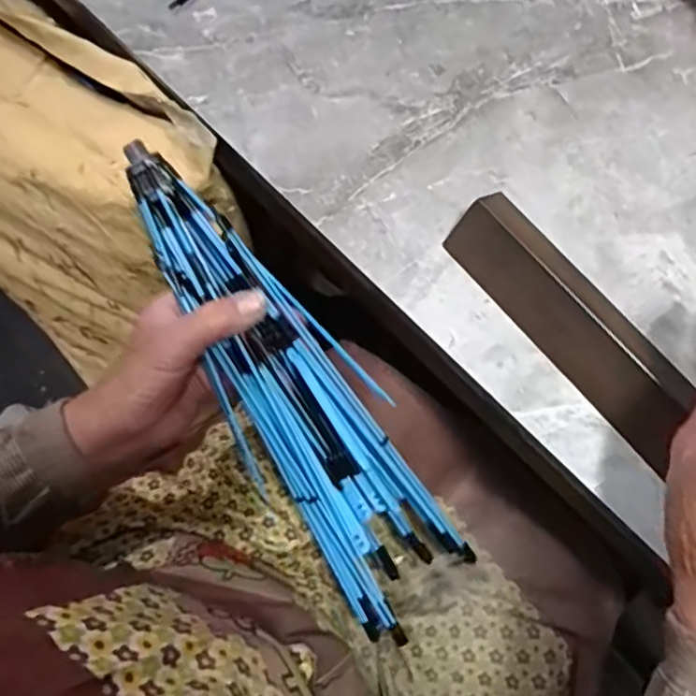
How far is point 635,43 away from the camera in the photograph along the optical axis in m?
0.42

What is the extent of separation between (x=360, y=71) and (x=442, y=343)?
192mm

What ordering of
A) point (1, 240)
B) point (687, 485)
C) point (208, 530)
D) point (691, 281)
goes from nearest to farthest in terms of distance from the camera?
point (687, 485), point (691, 281), point (208, 530), point (1, 240)

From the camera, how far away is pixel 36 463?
0.39 metres

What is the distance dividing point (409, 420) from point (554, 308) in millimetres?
191

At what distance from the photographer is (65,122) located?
50.4 centimetres

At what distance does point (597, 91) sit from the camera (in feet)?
1.36

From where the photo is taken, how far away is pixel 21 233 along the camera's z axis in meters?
0.59

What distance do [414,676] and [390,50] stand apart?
445 mm

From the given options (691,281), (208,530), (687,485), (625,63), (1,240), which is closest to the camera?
(687,485)

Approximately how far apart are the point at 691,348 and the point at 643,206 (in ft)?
0.30

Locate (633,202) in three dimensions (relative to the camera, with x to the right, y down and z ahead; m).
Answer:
(0.175, -0.089, 0.396)

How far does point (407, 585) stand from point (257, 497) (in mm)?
160

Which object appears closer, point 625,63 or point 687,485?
point 687,485

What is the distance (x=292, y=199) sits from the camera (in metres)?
0.41

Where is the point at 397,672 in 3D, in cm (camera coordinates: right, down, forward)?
(3.7, 24.6, 49.2)

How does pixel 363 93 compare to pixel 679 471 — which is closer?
pixel 679 471

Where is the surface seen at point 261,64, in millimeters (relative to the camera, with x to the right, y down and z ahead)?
(-58, -190, 433)

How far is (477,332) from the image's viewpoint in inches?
14.96

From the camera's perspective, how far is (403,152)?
413 mm

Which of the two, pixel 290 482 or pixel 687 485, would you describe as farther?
pixel 290 482

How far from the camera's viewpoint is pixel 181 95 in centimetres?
43.0

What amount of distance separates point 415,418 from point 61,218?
33.3cm
